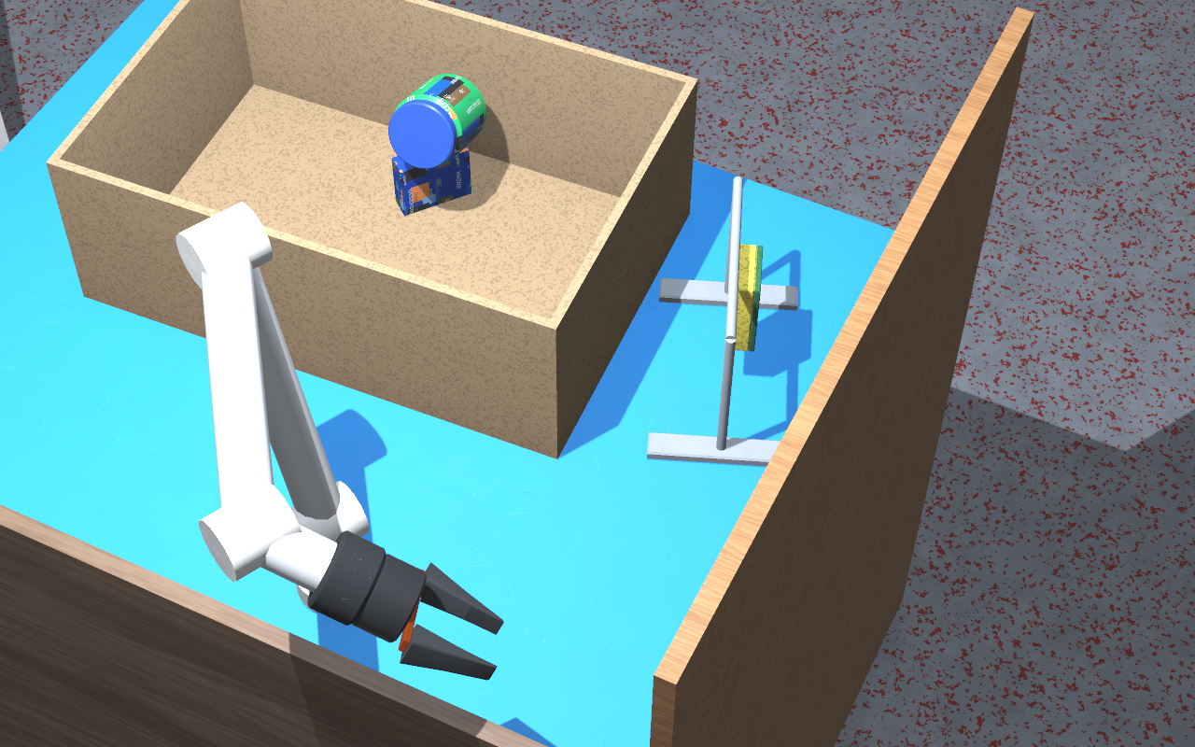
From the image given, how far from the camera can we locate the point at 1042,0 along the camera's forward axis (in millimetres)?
3884

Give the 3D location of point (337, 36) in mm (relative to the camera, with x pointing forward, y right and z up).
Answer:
(2491, -314, 406)

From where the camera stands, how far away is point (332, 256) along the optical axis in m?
2.15

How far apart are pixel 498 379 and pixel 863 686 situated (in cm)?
100.5

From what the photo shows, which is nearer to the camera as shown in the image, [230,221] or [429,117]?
[230,221]

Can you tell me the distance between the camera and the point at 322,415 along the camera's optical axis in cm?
229.2

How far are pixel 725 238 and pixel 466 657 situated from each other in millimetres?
868

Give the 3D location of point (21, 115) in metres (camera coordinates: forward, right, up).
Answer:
(3.670, -1.023, 0.459)

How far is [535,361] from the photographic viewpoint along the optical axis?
2140 mm

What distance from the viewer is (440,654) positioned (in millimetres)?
1730

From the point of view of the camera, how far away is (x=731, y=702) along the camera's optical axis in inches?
76.28

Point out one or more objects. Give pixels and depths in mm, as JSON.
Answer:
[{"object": "jar", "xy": [437, 121], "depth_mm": 2332}]

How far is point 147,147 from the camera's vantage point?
240.9 centimetres

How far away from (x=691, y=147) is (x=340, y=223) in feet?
1.42

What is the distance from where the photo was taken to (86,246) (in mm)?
2318

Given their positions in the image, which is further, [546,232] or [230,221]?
[546,232]

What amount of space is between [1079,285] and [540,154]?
1.28 m

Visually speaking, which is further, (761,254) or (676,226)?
(676,226)
